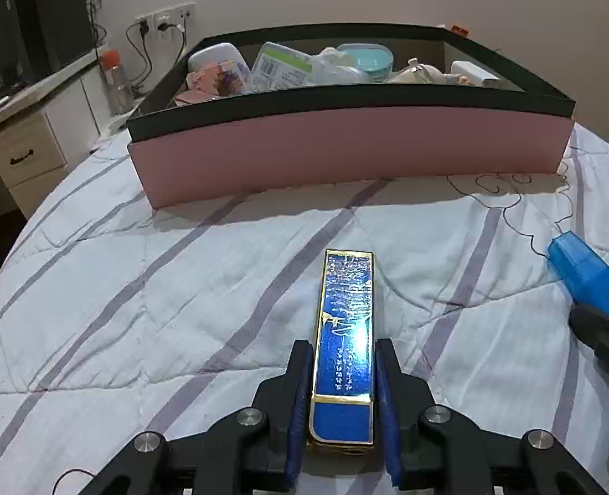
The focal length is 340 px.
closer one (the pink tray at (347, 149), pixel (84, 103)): pink tray at (347, 149)
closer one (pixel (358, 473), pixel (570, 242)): pixel (358, 473)
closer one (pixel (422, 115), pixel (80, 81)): pixel (422, 115)
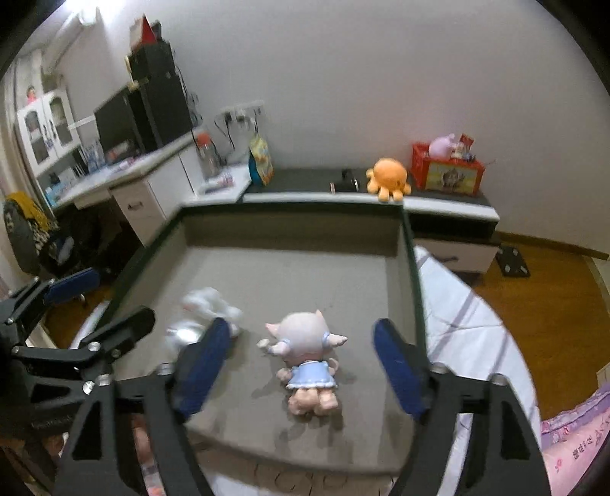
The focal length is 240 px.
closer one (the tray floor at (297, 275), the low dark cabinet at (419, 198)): tray floor
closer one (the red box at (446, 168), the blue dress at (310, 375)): blue dress
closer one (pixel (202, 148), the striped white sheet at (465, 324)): striped white sheet at (465, 324)
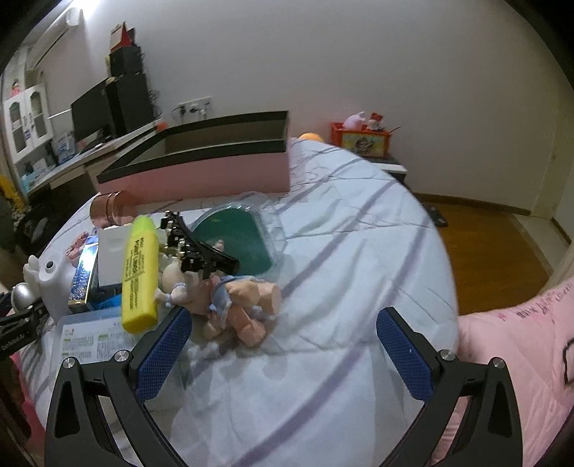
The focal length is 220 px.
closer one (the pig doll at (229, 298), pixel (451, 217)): pig doll at (229, 298)
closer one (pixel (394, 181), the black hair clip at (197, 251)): black hair clip at (197, 251)
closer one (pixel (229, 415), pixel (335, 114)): pixel (229, 415)
